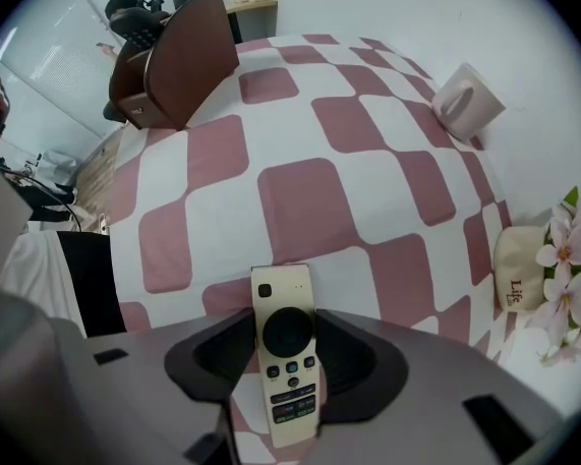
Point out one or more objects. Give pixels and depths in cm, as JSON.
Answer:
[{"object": "remote control", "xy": [287, 368], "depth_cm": 8.9}]

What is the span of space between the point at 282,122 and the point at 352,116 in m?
0.081

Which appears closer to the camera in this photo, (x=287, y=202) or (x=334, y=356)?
(x=334, y=356)

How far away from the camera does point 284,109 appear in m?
0.148

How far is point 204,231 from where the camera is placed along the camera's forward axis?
0.127 meters

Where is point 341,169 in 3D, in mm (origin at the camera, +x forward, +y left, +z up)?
(136, -48, 59)

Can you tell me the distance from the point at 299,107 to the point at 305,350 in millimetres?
232

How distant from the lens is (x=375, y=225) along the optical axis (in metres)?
0.128

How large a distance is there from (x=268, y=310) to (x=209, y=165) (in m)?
0.144

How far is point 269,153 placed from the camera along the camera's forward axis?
0.454 ft

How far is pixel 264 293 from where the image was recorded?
0.107m

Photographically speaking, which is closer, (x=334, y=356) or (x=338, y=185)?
(x=334, y=356)

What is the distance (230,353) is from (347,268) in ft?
0.337

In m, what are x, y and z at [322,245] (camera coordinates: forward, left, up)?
(0.125, -0.026, -0.011)

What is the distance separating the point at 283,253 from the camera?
0.407 feet

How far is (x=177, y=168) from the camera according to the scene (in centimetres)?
13.7

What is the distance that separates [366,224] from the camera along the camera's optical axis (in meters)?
0.128

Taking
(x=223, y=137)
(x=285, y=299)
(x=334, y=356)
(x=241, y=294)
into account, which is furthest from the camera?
(x=223, y=137)
